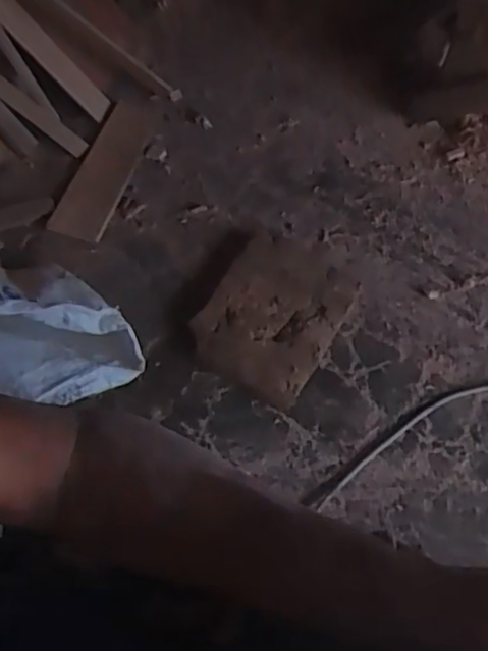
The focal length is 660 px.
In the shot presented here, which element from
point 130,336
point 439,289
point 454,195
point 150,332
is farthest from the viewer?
point 454,195

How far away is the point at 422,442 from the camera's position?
0.806 meters

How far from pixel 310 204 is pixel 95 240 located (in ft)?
1.083

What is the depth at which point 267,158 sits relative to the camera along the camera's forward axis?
1064 mm

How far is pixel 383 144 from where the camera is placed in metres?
1.098

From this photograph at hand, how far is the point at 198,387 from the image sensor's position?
0.826m

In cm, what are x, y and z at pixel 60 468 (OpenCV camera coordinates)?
(-10.2, 7.9, 37.1)

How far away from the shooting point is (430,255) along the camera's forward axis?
38.47 inches

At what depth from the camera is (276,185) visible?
3.301 ft

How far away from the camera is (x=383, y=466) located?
0.782 meters

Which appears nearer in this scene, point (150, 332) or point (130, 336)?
point (130, 336)

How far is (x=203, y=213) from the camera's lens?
0.971m

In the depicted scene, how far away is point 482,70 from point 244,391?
0.638 metres

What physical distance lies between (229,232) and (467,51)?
1.537 ft

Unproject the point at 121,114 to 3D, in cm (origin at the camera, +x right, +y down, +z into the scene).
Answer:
(-20.0, -34.5, 106.5)

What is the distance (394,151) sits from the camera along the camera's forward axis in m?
1.089

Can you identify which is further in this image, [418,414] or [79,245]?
[79,245]

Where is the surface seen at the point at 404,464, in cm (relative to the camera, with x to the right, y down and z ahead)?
(19.1, 16.4, 78.7)

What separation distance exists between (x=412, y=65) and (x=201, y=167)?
39.8 cm

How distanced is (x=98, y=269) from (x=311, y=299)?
0.291 metres

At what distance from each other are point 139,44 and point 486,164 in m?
0.633

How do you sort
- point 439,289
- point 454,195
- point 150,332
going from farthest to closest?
point 454,195 → point 439,289 → point 150,332

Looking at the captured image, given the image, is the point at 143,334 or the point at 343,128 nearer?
the point at 143,334
